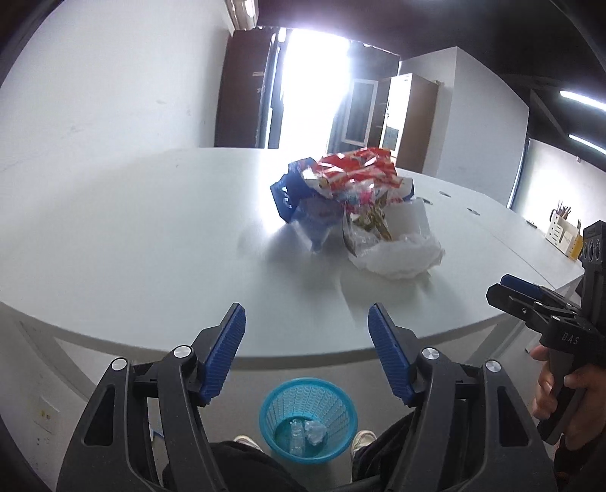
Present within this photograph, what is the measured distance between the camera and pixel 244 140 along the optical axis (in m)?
2.192

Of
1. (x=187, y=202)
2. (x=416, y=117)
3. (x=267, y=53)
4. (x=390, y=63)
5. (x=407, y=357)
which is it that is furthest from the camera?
(x=390, y=63)

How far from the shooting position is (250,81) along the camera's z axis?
184.6 centimetres

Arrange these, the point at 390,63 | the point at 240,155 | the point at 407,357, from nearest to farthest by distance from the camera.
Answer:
the point at 407,357 → the point at 240,155 → the point at 390,63

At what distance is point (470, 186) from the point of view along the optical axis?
2.252 meters

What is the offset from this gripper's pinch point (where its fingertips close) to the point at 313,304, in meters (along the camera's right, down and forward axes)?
(0.008, 0.017, 0.091)

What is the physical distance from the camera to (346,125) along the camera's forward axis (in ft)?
9.796

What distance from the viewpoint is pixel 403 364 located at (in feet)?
0.239

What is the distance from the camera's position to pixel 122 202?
0.377 m

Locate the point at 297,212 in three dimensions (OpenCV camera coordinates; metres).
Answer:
(-0.009, -0.045, 0.270)

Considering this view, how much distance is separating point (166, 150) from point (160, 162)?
0.372 m

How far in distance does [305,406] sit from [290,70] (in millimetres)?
3773

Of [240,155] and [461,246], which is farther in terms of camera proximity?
[240,155]

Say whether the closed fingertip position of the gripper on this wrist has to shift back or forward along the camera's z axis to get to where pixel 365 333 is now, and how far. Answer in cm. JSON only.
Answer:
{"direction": "forward", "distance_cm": 6.6}

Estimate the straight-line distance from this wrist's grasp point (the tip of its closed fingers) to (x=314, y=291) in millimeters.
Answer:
108

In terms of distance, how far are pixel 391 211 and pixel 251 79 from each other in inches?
92.50

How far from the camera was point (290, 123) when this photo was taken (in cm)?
314.7

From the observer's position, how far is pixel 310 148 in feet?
11.050

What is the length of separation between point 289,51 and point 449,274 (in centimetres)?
371.1

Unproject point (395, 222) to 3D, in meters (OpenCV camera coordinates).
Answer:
(0.128, -0.040, 0.313)

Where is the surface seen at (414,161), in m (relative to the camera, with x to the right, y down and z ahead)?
(1.262, -1.028, 2.341)

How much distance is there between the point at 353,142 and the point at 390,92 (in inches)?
38.13

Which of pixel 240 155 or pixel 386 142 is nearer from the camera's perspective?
pixel 240 155

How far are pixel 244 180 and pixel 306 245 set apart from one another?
348 mm

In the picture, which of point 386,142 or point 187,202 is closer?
point 187,202

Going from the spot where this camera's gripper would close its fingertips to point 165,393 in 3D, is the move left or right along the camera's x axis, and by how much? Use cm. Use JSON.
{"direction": "left", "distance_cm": 4.4}

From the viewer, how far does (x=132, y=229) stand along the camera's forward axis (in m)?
0.292
